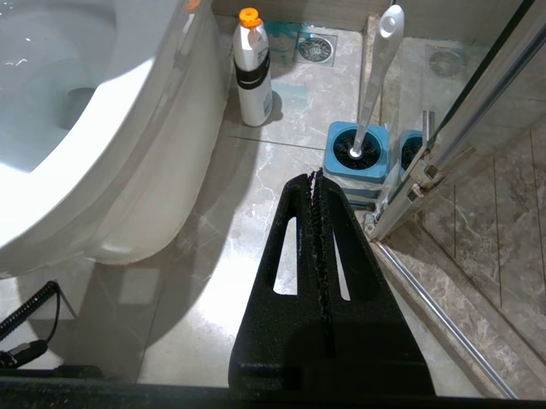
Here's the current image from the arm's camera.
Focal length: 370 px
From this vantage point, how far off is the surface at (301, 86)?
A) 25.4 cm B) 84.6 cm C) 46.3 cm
B
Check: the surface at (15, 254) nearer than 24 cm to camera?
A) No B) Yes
A
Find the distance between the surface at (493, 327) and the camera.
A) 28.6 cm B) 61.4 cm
B
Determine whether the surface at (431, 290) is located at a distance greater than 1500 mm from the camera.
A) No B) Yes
A
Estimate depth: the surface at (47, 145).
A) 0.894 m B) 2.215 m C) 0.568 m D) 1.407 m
C
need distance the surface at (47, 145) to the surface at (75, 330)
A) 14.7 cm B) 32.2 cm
B
